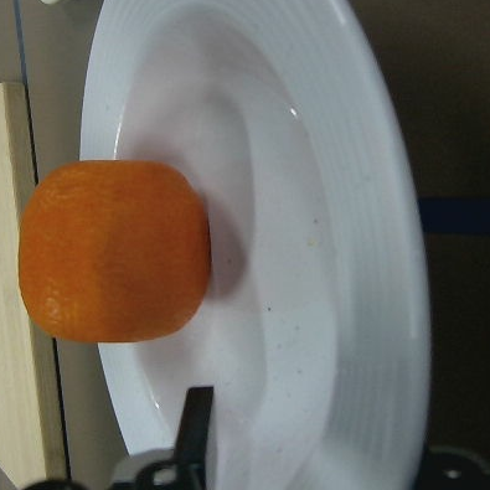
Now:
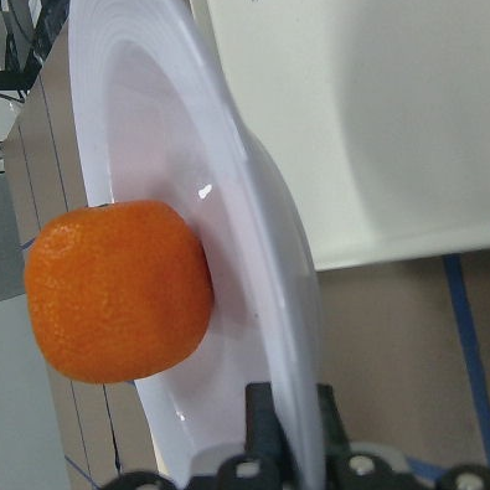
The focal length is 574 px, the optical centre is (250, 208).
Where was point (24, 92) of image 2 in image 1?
out of view
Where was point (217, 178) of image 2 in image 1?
moved
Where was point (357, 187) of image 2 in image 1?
out of view
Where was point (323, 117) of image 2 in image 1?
out of view
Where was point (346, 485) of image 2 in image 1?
on the gripper
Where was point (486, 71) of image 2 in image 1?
out of view
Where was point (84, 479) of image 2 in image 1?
out of view
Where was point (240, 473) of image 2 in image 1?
on the gripper
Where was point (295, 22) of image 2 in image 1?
out of view
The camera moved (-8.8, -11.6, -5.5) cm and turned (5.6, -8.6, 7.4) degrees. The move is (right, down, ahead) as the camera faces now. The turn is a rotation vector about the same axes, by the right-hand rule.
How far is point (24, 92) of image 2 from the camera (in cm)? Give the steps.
Match in image 1: out of view, so can't triangulate
Depth ≈ 108.0 cm
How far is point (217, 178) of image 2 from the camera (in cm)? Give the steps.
Match in image 1: it moved, so can't triangulate
Depth ≈ 13.1 cm
